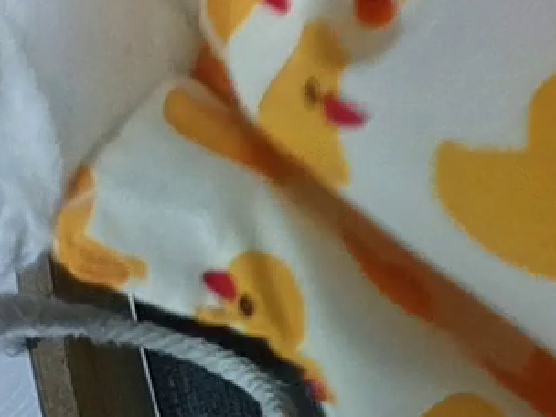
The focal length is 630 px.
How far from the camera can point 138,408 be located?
5.52 inches

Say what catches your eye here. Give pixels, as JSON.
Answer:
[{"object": "white cord", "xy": [267, 395]}]

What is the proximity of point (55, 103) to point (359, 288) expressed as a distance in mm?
29

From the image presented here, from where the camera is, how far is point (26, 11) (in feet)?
0.16

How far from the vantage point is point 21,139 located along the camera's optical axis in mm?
50

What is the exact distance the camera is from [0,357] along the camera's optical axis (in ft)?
0.76

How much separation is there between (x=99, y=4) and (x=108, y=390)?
0.331ft

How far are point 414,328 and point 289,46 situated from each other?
0.082 feet

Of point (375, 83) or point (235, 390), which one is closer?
point (375, 83)

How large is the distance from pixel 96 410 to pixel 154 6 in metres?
0.10

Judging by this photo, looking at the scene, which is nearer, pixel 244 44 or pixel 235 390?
pixel 244 44

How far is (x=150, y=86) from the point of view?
2.24 inches

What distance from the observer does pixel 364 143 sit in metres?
0.05

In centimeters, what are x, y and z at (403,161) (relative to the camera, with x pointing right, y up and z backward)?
(0.9, 0.3, -4.5)

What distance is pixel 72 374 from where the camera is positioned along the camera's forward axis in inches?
4.88

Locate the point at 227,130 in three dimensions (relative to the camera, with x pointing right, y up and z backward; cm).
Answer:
(-0.4, 0.7, -5.5)

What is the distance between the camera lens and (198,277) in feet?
0.17
